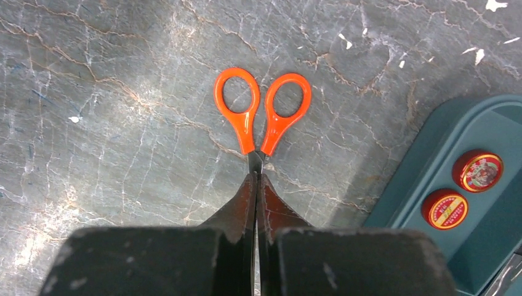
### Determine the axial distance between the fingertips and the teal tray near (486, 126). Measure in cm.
2.6 centimeters

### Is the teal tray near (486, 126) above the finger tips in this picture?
yes

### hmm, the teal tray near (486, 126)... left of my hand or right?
right

